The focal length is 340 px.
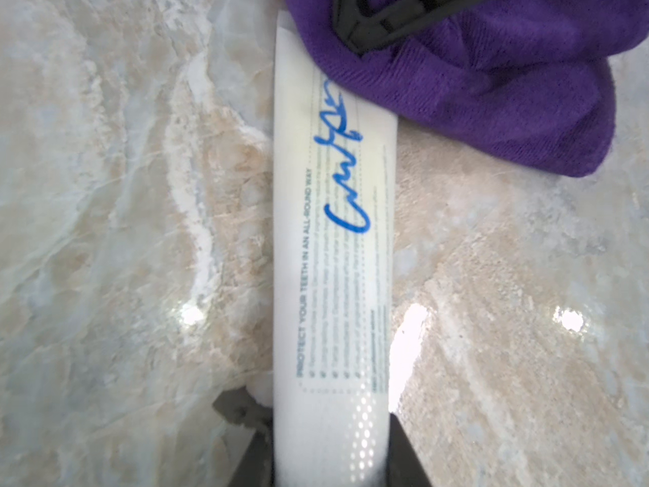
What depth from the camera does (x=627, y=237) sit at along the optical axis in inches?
5.82

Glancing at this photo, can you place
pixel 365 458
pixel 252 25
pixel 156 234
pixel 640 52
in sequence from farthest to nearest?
pixel 640 52
pixel 252 25
pixel 156 234
pixel 365 458

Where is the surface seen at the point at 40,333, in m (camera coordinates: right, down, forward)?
(-0.076, 0.022, 0.094)

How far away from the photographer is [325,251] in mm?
100

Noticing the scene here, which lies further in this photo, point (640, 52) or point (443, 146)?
point (640, 52)

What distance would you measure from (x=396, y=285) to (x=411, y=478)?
0.057 metres

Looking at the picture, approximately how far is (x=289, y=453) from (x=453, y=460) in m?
0.061

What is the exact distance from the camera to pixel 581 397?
127mm

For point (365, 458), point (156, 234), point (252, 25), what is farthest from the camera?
point (252, 25)

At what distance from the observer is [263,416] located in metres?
0.092

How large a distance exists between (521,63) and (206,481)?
0.551 ft

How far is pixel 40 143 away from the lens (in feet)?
0.336

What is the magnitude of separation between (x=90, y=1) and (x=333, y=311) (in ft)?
0.413

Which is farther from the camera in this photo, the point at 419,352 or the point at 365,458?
the point at 419,352

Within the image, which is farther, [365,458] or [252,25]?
[252,25]

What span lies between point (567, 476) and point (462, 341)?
0.184 feet

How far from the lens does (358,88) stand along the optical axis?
0.392 feet

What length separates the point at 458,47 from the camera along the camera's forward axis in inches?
4.69

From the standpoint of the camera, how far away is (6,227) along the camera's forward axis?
0.317 feet

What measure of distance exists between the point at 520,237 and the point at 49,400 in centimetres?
16.1

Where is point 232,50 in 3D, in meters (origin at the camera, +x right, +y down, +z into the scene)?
(-0.033, -0.065, 0.122)

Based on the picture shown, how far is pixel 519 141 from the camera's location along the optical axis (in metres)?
0.132

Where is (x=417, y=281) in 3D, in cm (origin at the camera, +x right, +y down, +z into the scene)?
(3.3, 1.2, 12.1)
